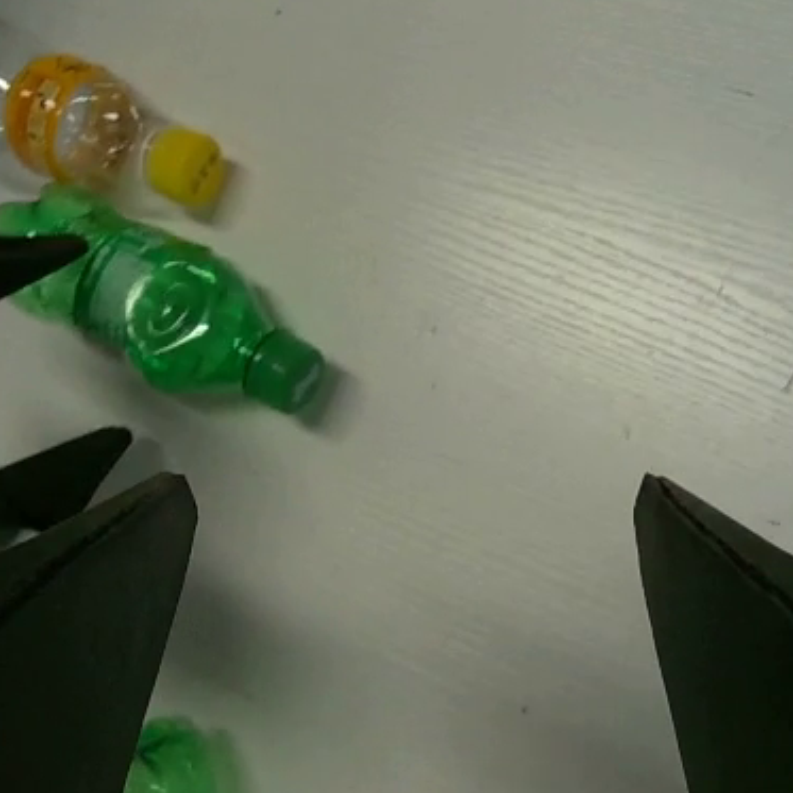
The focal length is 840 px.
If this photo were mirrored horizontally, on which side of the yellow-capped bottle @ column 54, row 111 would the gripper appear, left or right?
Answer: left
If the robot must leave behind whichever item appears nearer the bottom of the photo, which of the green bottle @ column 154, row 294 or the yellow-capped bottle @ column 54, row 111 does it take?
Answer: the yellow-capped bottle
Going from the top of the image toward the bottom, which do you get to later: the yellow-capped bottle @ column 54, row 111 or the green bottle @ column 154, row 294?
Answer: the green bottle
